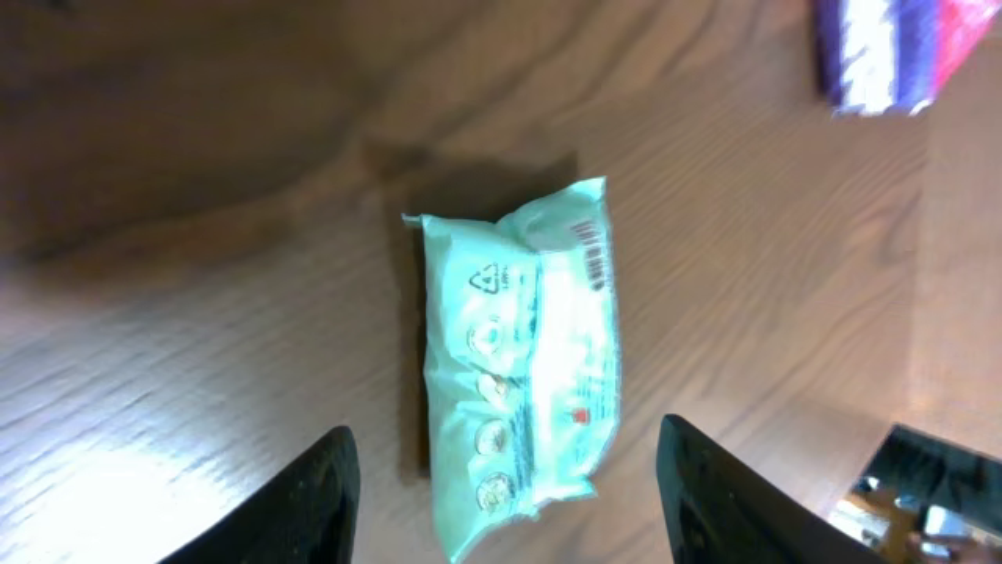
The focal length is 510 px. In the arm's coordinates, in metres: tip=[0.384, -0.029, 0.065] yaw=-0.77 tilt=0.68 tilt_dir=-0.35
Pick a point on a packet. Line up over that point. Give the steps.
Packet: pixel (523, 334)
Going straight down, the gripper lands at: (347, 357)
Offset right in the picture ≈ 0.044 m
Offset up in the picture ≈ 0.008 m
Picture right, in the arm's axes = (cos(yaw), sin(yaw)) = (cos(-0.77), sin(-0.77)) = (0.718, -0.696)
Picture up, in the arm's axes = (-sin(yaw), cos(yaw)) = (0.696, 0.718)
Move = offset right * picture right + offset up * picture up = 0.044 * (0.718, -0.696) + 0.008 * (0.696, 0.718) = (0.037, -0.025) m
Goal = tip + move = (0.384, -0.029) + (0.037, -0.025) = (0.421, -0.054) m
Distance to move = sqrt(0.037^2 + (-0.025)^2) = 0.045 m
Lined up before moving (within 0.02 m)? 0.045 >= 0.02, so no
